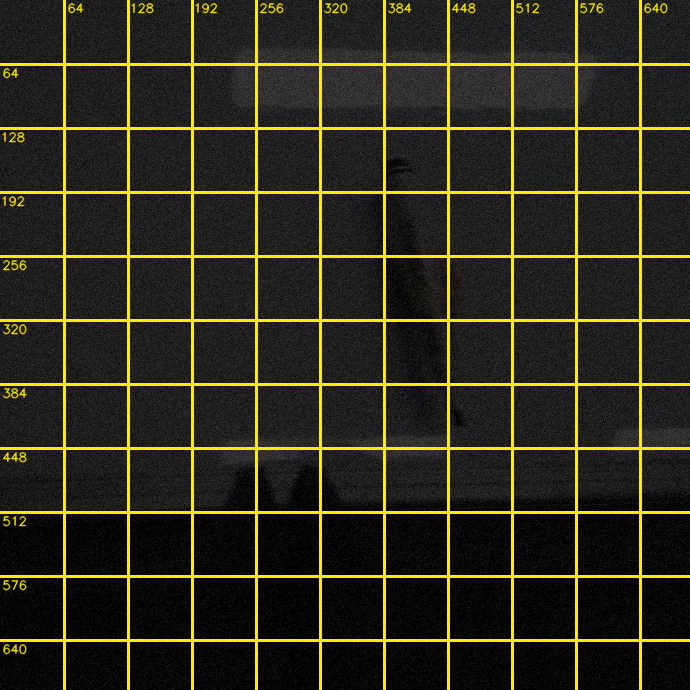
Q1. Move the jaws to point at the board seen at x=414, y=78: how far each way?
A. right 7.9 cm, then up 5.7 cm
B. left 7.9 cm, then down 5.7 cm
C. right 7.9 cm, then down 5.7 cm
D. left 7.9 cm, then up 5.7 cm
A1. A

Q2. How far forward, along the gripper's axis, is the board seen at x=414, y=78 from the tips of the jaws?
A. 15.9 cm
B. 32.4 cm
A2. B

